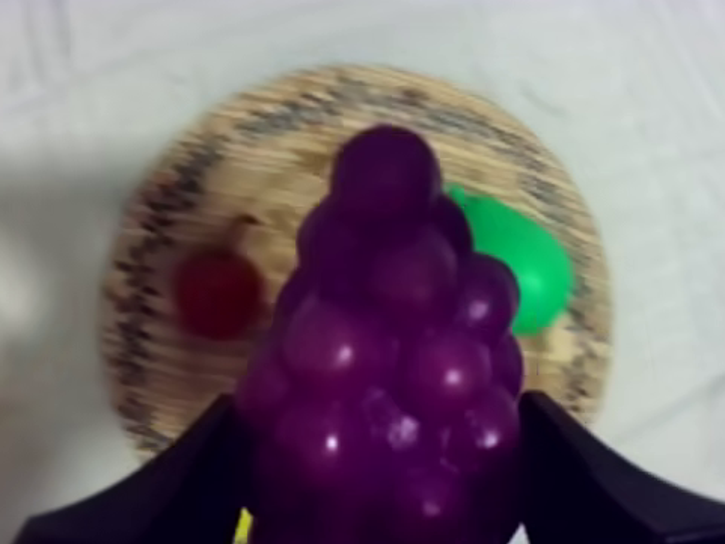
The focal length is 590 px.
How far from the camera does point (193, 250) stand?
1.079 ft

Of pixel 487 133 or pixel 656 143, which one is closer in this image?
pixel 487 133

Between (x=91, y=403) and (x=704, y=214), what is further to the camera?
(x=704, y=214)

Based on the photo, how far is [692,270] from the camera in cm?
39.7

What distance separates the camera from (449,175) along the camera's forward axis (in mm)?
355

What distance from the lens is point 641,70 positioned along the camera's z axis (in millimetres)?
382

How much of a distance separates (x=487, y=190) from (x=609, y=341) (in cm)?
13.4

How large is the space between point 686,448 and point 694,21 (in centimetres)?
35.0

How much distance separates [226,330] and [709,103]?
40.0 cm

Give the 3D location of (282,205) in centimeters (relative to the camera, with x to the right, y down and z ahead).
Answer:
(-4.7, -3.9, 34.1)

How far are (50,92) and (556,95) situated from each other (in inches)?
13.06

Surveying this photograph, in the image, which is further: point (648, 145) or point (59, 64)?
point (648, 145)

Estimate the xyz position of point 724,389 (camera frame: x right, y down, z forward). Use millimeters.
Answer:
(300, 97, 410)

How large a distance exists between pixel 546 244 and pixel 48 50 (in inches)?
12.74

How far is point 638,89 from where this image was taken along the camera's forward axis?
0.382 m

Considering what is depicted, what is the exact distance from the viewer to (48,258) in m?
0.319

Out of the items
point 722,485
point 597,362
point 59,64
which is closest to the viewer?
point 59,64

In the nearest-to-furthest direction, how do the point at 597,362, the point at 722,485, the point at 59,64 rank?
1. the point at 59,64
2. the point at 597,362
3. the point at 722,485

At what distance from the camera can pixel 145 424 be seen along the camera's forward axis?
1.066 feet

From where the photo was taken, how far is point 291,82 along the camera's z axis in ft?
1.080

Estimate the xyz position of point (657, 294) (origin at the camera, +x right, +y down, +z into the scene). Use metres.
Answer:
(0.218, 0.016, 0.392)

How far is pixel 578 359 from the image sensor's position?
37.1 cm

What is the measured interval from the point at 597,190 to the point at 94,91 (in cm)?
33.7
